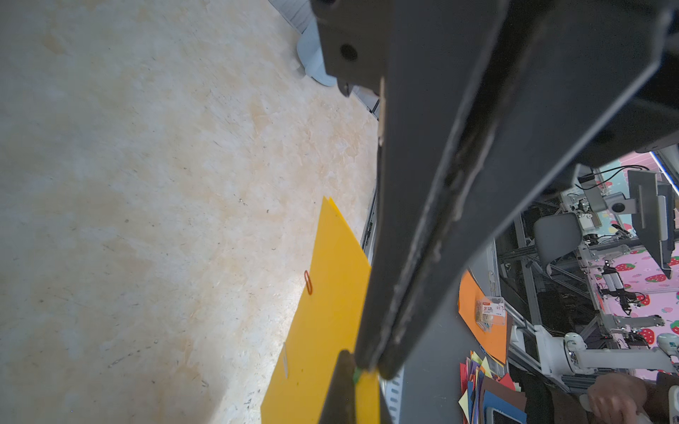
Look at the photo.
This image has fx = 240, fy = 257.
Quick sanity check: the surface at [121, 181] more than 20 centimetres out from the camera?
Yes
Quick sanity check: the surface at [186, 279] more than 10 centimetres out from the camera?
Yes
Quick sanity check: the surface at [545, 354] more than 40 centimetres out from the camera?
Yes
Quick sanity check: the surface at [535, 347] more than 200 centimetres out from the camera?
No
Quick sanity check: the surface at [293, 180] more than 30 centimetres out from the camera?
Yes
